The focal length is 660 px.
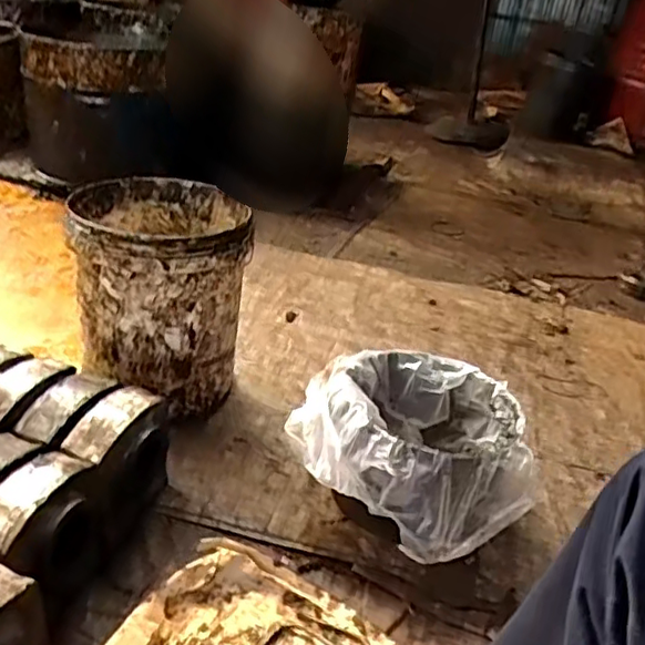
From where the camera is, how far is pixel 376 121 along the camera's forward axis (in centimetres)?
258.5

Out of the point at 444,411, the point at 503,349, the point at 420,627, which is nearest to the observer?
the point at 420,627

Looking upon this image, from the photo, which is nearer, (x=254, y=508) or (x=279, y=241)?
(x=254, y=508)

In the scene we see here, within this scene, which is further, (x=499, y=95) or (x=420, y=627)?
(x=499, y=95)

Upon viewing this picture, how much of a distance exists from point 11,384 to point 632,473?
0.777m

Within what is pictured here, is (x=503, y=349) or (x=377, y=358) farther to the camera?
(x=503, y=349)

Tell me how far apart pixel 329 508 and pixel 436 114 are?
209.0 cm

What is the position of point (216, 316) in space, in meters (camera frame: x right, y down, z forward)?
(-0.173, -0.010, 1.076)

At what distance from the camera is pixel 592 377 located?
133.3 cm

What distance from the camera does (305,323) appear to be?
1.435m

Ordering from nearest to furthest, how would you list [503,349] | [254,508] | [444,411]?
[254,508]
[444,411]
[503,349]

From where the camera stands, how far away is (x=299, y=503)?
3.317 ft

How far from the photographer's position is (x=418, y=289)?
1.612 m

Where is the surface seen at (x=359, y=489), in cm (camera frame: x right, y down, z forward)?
(5.1, 23.0, 90.7)

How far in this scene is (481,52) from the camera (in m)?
2.442

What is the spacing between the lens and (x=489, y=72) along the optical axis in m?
2.510

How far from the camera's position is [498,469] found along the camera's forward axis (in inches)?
35.02

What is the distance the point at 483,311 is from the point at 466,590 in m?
0.730

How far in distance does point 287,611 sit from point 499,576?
310 mm

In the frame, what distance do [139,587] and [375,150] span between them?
188.7 cm

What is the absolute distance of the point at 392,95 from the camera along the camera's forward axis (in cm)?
276.0

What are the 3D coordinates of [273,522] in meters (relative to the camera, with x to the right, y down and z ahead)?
(-0.073, 0.296, 0.974)

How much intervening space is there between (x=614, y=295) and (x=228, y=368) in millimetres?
958
